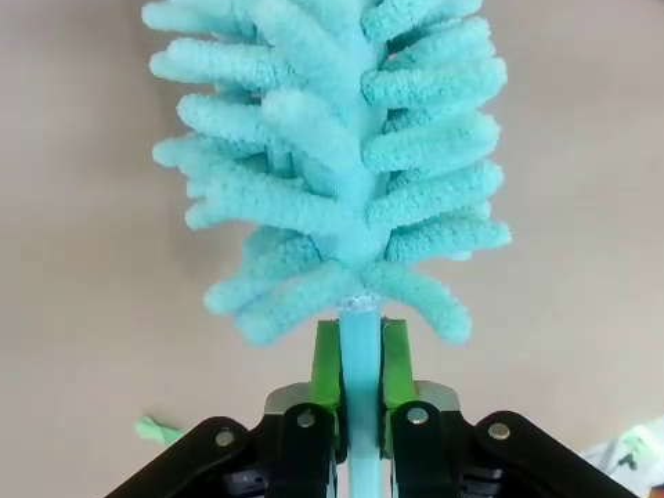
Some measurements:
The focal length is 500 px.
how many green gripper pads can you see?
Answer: Two
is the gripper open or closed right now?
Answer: Closed on a handle
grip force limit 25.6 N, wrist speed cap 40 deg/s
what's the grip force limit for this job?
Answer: 25.6 N
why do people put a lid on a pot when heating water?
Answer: The lid traps heat and steam, so the water boils sooner.
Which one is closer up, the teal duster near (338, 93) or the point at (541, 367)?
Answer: teal duster near (338, 93)
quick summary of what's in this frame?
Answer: A black gripper with green pads holds a fluffy teal duster by its light blue handle above a plain beige surface.
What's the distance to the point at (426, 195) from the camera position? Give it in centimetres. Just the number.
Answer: 10.0
